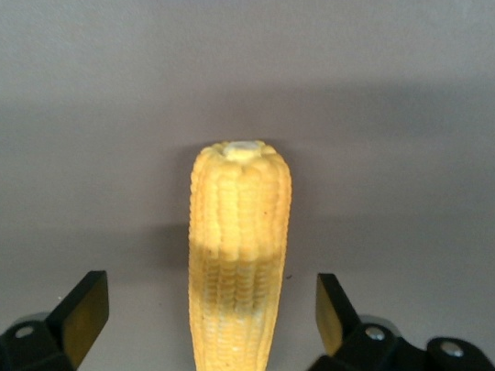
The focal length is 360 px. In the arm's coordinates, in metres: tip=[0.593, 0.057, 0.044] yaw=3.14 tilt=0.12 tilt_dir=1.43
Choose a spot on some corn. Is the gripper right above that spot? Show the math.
Corn: pixel (238, 253)
Going straight down, the gripper lands at: (216, 276)
Gap right in the image ~ 0.011 m
Gap up in the image ~ 0.013 m
Image right, in the arm's axes = (cos(yaw), sin(yaw)) = (cos(3.14), sin(3.14)) = (-1.000, 0.002)
Image up, in the arm's axes = (-sin(yaw), cos(yaw)) = (-0.002, -1.000)
Move = gap right * image right + gap up * image up = 0.011 * (-1.000, 0.002) + 0.013 * (-0.002, -1.000) = (-0.011, -0.013) m
New position = tip + move = (0.593, 0.057) + (-0.011, -0.013) = (0.582, 0.044) m
Distance to move = sqrt((-0.011)**2 + (-0.013)**2) = 0.017 m
Lined up (within 0.02 m)? 0.017 < 0.02, so yes
